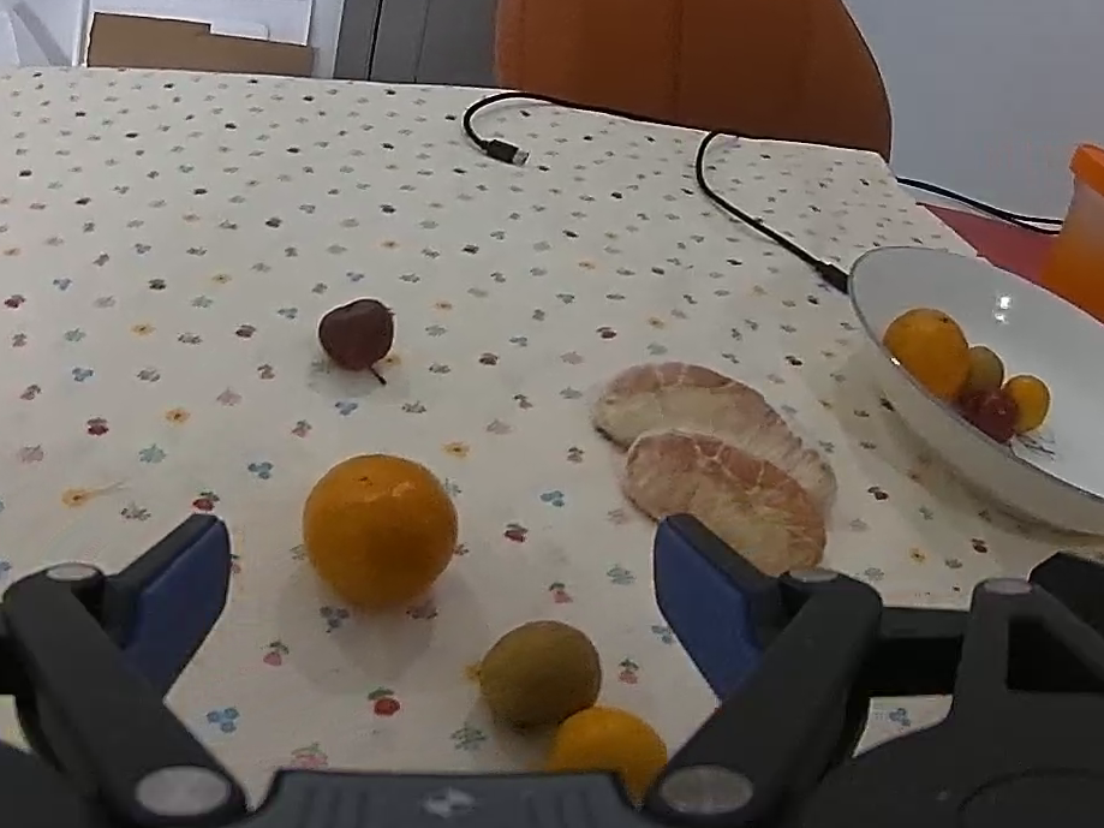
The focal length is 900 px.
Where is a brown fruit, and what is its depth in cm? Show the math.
Location: (358, 332)
Edges: (318, 324), (391, 344)
Apparent size = sqrt((391 - 318)^2 + (344 - 324)^2) = 76 px
Real size: about 2.5 cm
Distance = focal length * real size / apparent size = 900 * 2.5 / 76 = 29.6 cm
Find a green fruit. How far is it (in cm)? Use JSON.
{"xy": [538, 673], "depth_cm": 18.8}
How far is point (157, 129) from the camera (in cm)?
45.8
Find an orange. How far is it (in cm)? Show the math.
Location: (379, 516)
Edges: (321, 477), (436, 578)
Apparent size = sqrt((436 - 321)^2 + (578 - 477)^2) = 153 px
Real size: about 3.7 cm
Distance = focal length * real size / apparent size = 900 * 3.7 / 153 = 21.8 cm
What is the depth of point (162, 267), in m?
0.338
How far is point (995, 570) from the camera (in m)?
0.264
